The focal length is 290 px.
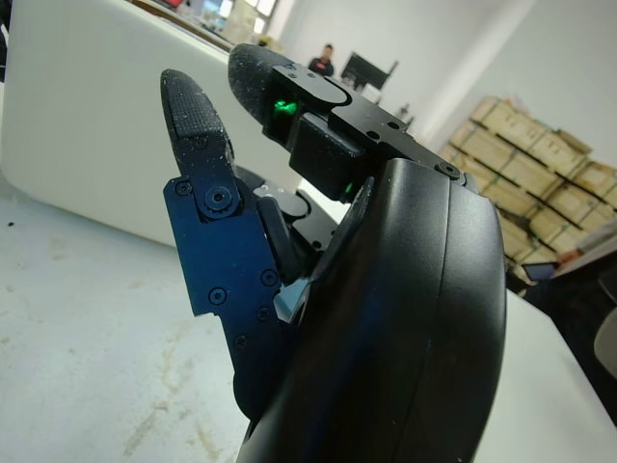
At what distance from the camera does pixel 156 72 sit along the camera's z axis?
167mm
